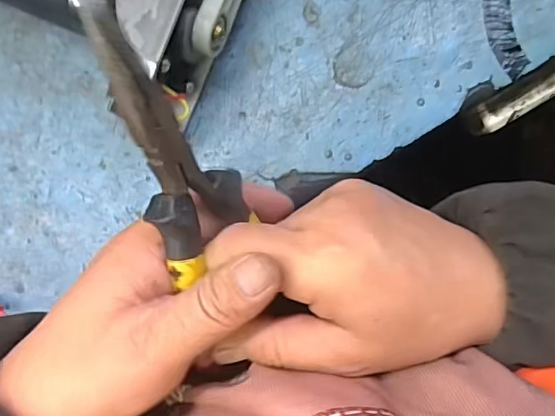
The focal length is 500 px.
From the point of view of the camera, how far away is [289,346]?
0.729 feet

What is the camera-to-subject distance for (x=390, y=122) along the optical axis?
30.9 centimetres

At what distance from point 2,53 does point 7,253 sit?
0.12 metres

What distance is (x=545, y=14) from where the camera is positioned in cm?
30.0

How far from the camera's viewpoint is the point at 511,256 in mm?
218

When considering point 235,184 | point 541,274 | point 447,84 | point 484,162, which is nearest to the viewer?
point 541,274

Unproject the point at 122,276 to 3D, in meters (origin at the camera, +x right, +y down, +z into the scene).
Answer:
(-0.062, 0.029, 0.221)

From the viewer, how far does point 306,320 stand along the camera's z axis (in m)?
0.23

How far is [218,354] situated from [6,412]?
0.266 ft

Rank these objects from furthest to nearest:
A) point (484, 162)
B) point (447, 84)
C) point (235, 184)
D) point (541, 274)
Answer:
point (484, 162) > point (447, 84) > point (235, 184) > point (541, 274)

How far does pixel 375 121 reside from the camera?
1.021 ft

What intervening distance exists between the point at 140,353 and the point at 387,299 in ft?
0.33

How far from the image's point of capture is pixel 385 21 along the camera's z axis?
1.024 ft

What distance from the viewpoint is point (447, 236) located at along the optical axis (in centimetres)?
22.9

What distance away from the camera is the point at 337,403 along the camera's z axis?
19.1cm

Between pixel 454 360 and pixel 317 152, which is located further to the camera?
pixel 317 152

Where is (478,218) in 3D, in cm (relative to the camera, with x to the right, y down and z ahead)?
(10.3, 0.5, 24.1)

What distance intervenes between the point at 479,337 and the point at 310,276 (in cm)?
9.2

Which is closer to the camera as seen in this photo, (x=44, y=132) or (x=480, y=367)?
(x=480, y=367)

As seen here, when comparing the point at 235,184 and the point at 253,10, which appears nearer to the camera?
the point at 235,184

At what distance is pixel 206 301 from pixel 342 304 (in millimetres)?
54

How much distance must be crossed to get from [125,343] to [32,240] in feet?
0.52

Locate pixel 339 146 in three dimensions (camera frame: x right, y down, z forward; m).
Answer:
(0.040, -0.038, 0.314)
